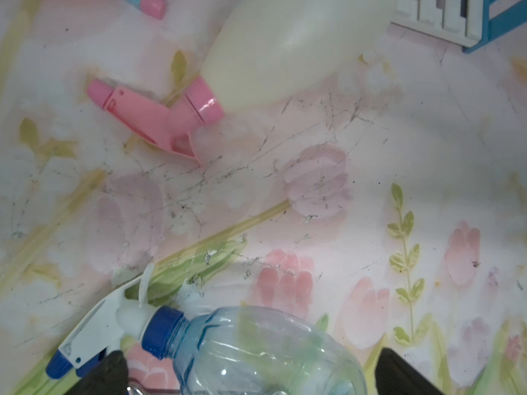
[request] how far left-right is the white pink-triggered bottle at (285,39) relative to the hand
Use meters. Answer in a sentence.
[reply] Measured sideways from the fingers, the position of the white pink-triggered bottle at (285,39) is 0.021 meters right.
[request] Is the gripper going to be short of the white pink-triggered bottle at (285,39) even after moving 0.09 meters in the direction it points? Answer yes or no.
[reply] yes
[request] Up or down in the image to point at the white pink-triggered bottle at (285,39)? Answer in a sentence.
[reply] Aiming the end effector at the white pink-triggered bottle at (285,39) requires, in the camera image, a move up.
